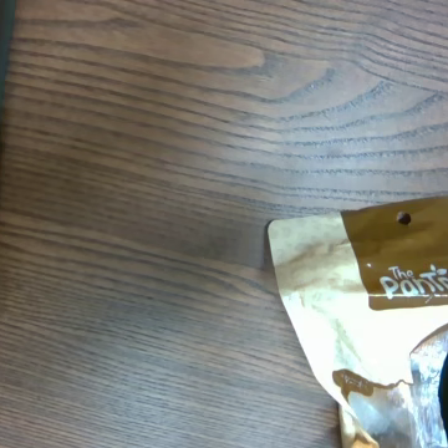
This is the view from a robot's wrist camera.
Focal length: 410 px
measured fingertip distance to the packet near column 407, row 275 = 16 centimetres.
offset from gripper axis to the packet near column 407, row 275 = Right: 11 centimetres, down: 5 centimetres.
